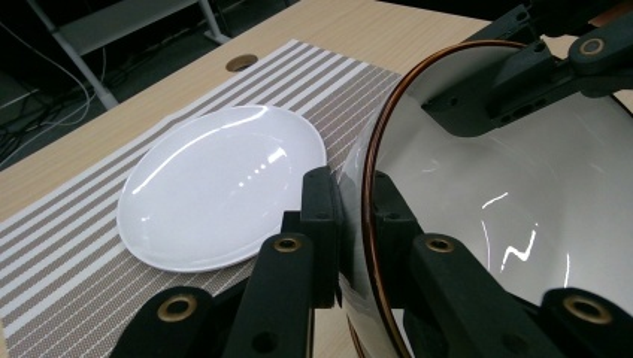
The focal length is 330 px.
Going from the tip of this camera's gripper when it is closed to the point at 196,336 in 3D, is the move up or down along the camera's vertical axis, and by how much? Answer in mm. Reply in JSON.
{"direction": "down", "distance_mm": 17}

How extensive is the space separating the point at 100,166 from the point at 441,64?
16.10 inches

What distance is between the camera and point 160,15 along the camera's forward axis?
1.791m

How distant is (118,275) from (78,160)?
0.203 metres

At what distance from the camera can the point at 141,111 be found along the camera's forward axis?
1.462 ft

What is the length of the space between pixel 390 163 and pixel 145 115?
1.338 ft

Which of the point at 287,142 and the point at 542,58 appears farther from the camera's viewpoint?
the point at 287,142

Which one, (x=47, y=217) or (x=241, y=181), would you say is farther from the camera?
(x=47, y=217)

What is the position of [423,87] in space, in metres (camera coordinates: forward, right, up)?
(0.097, 0.032, 0.027)

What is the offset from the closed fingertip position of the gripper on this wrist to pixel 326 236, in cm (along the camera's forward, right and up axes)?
(-4.1, -0.7, -0.5)

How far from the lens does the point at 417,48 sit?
16.70 inches

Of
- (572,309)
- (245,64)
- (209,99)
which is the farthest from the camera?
(245,64)

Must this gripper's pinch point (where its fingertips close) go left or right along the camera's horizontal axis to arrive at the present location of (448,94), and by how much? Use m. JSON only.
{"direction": "right", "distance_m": 0.031}

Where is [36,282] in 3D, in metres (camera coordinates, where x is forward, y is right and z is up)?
(0.284, -0.248, -0.092)

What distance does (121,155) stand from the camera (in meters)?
0.384

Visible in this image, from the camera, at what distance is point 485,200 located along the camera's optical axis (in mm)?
139

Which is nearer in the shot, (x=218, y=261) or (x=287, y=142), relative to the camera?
(x=218, y=261)

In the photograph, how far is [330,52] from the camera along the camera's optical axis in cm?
45.5

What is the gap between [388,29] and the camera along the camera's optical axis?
0.471 m

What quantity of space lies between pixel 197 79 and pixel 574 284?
0.482 meters

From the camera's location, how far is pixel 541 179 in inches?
5.29

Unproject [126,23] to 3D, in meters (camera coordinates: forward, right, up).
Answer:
(1.697, -1.005, 0.826)

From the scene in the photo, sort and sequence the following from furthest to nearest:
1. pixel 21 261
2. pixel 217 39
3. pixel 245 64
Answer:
pixel 217 39
pixel 245 64
pixel 21 261

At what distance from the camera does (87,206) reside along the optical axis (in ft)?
1.104

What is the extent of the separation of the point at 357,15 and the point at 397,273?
53.2cm

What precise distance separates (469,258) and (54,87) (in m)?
2.298

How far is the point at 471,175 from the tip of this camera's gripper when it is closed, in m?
0.062
